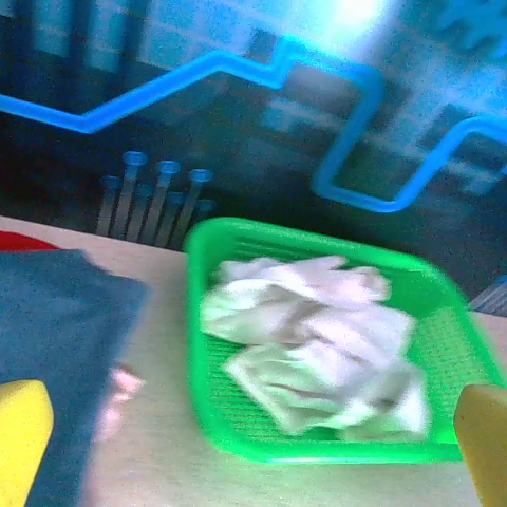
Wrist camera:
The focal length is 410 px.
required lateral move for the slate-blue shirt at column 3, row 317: Left
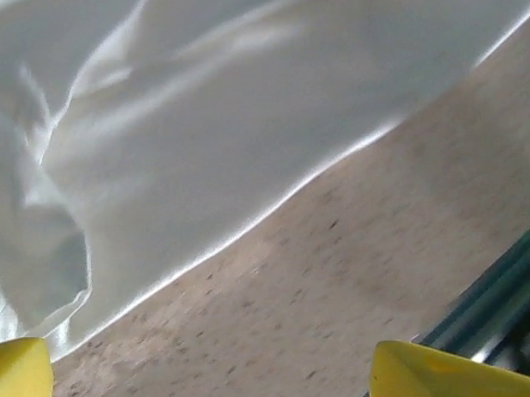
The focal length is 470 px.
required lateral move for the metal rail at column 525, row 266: Right
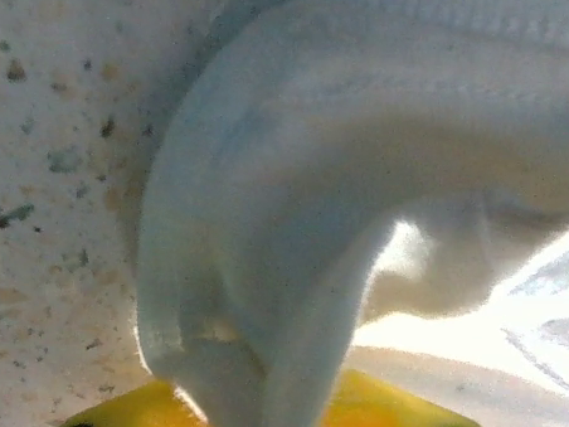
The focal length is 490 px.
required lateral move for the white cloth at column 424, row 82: Right
